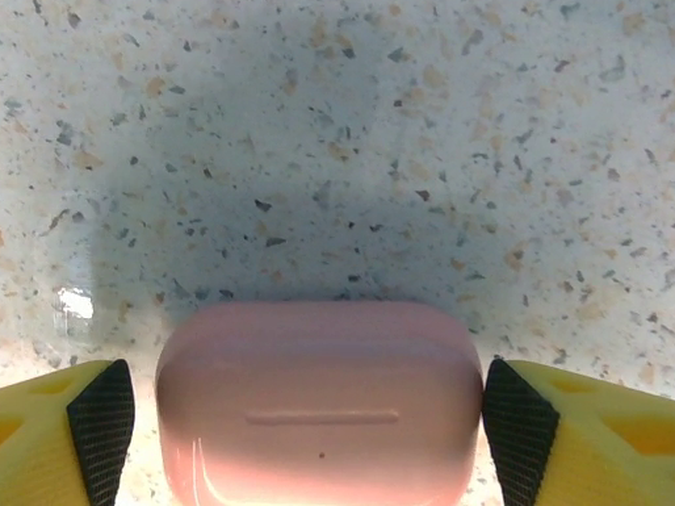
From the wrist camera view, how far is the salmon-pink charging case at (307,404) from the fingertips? 0.007 meters from the fingertips.
